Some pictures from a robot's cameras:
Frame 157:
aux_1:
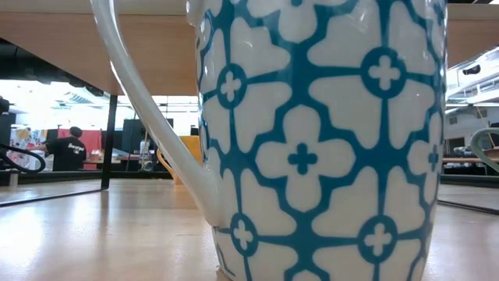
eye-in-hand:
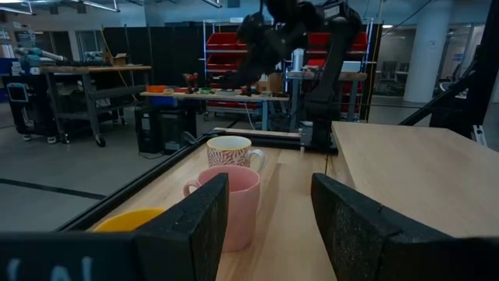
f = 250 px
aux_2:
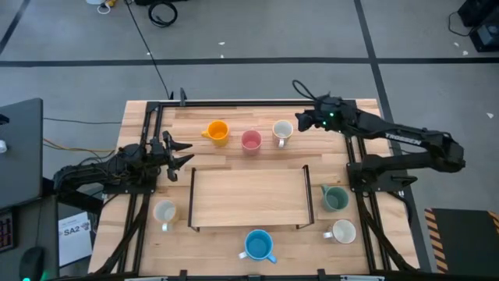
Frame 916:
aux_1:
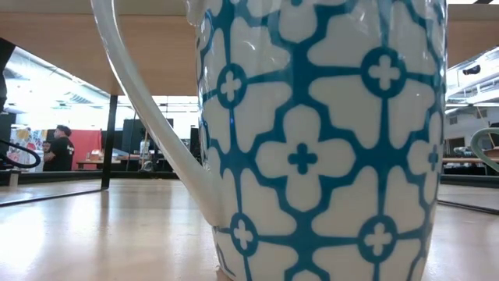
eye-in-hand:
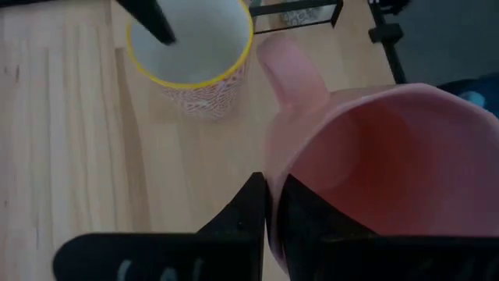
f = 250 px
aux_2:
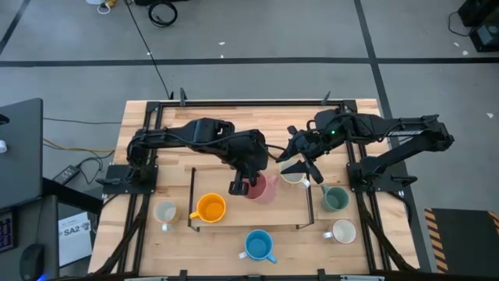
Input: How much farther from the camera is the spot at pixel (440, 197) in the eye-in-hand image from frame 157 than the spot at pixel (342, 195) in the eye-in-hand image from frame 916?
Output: 6 centimeters
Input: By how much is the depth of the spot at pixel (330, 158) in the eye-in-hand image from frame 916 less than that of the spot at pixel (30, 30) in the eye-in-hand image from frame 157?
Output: 387 centimeters
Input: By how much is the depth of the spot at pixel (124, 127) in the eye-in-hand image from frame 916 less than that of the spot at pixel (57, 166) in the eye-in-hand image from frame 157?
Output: 251 centimeters
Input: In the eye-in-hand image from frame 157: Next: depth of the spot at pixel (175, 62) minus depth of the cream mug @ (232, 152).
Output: 369 centimeters
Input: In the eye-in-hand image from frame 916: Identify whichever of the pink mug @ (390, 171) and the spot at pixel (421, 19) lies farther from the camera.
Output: the spot at pixel (421, 19)
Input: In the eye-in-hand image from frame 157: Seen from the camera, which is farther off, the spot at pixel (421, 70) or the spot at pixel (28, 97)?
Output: the spot at pixel (421, 70)
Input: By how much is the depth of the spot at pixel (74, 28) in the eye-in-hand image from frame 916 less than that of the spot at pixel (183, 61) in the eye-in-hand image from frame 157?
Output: 366 centimeters
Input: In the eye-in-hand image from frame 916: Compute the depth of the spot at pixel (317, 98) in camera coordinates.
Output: 11 centimeters
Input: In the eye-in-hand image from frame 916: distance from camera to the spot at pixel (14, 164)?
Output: 39 centimeters
